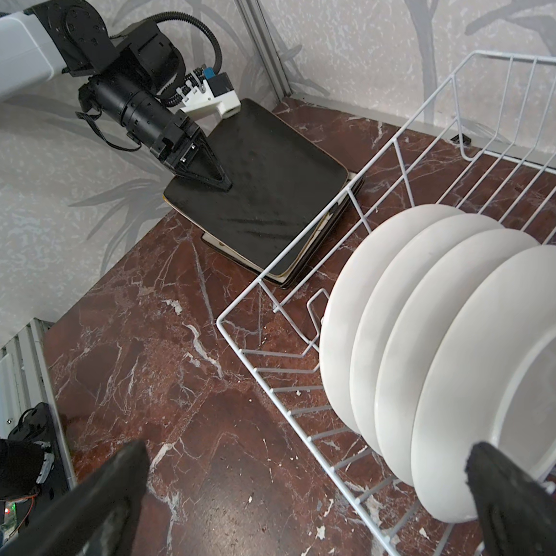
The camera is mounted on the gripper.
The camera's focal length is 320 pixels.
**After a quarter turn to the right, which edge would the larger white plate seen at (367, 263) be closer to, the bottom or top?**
bottom

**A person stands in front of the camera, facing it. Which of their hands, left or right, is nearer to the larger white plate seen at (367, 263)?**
left

